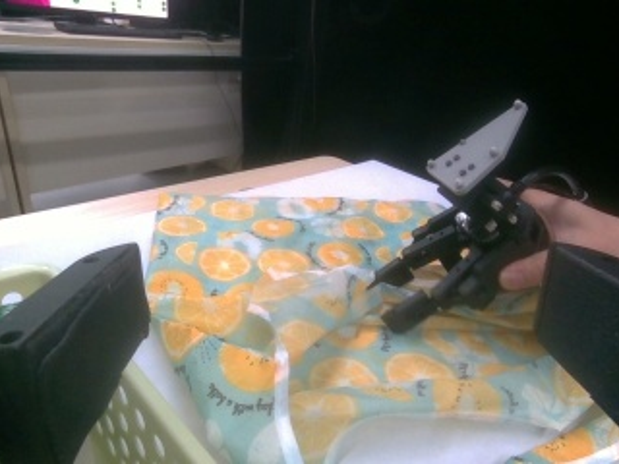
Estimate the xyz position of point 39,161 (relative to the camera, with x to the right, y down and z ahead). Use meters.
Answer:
(-0.909, -0.238, 1.372)

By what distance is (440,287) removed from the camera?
316 mm

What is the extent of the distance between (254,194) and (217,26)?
1.473m

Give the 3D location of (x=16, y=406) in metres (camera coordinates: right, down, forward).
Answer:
(-0.040, 0.024, 0.056)

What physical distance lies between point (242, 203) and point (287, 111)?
47.45 inches

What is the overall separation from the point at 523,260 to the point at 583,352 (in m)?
0.241

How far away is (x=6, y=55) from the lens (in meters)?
0.913

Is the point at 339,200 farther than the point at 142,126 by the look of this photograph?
No

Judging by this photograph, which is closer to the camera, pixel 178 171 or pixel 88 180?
pixel 88 180

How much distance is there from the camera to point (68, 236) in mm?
397

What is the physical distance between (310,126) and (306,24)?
0.342 m

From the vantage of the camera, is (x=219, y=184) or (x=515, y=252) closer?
(x=515, y=252)

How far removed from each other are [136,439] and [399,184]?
0.532 meters

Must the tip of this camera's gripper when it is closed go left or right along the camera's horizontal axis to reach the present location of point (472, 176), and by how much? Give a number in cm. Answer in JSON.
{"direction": "right", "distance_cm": 10.1}

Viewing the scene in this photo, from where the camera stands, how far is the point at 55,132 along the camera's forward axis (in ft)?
4.495

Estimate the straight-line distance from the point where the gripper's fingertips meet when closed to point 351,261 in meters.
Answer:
0.303

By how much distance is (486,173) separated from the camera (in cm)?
28.0

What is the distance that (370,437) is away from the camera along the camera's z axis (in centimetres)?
24.4

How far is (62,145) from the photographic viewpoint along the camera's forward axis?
1.407 metres

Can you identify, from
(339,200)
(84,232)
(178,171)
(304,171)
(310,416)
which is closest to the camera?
(310,416)

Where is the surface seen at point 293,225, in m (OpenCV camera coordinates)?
(-0.018, -0.007, 0.462)

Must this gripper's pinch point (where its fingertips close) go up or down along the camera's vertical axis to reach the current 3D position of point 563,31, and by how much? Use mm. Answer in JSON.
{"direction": "up", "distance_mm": 394}

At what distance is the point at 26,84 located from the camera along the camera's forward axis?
49.44 inches

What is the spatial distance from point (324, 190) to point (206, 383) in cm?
37.3

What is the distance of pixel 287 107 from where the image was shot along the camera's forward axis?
161.2 centimetres

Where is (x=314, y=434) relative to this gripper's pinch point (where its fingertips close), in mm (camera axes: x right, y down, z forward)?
(-4, 109, 125)

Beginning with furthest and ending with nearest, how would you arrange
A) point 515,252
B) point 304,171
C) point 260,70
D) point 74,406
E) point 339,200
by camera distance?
point 260,70 > point 304,171 > point 339,200 > point 515,252 > point 74,406
